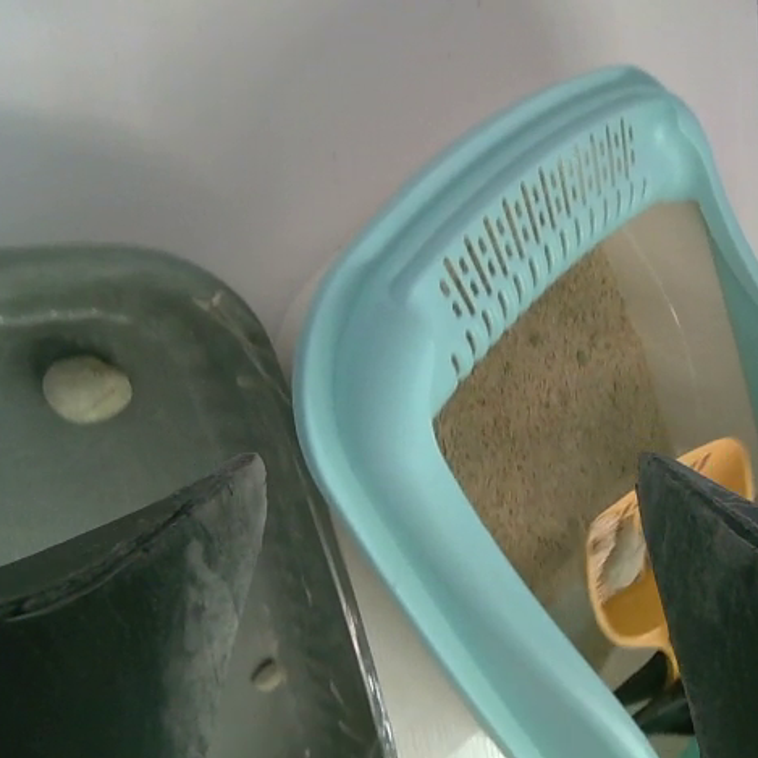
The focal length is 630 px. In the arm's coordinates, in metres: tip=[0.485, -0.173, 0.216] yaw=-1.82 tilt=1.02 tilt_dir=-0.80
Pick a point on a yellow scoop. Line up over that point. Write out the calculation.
Yellow scoop: pixel (632, 621)
Going straight down, the gripper lands at: (185, 408)
Error right in the picture ~ 0.199 m
Error up in the picture ~ -0.124 m
Picture right, in the arm's axes = (cos(yaw), sin(yaw)) = (cos(-1.82), sin(-1.82)) = (-0.247, -0.969)
Picture up, in the arm's axes = (-sin(yaw), cos(yaw)) = (0.969, -0.247)
Move = error right * picture right + error up * picture up = 0.199 * (-0.247, -0.969) + (-0.124) * (0.969, -0.247) = (-0.169, -0.162) m
Goal = tip + move = (0.485, -0.173) + (-0.169, -0.162) = (0.316, -0.335) m
Length of the move = sqrt((-0.169)**2 + (-0.162)**2) = 0.234 m
Lined up to begin with (within 0.02 m)? 0.234 >= 0.02, so no
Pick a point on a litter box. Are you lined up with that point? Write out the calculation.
Litter box: pixel (600, 160)
Going straight down, the gripper lands at: (185, 408)
Error right in the picture ~ 0.180 m
Error up in the picture ~ 0.125 m
Picture right, in the arm's axes = (cos(yaw), sin(yaw)) = (cos(-1.82), sin(-1.82)) = (-0.247, -0.969)
Picture up, in the arm's axes = (-sin(yaw), cos(yaw)) = (0.969, -0.247)
Move = error right * picture right + error up * picture up = 0.180 * (-0.247, -0.969) + 0.125 * (0.969, -0.247) = (0.077, -0.205) m
Goal = tip + move = (0.485, -0.173) + (0.077, -0.205) = (0.562, -0.378) m
Length of the move = sqrt(0.077**2 + (-0.205)**2) = 0.219 m
Lined up (within 0.02 m)? 0.219 >= 0.02, so no
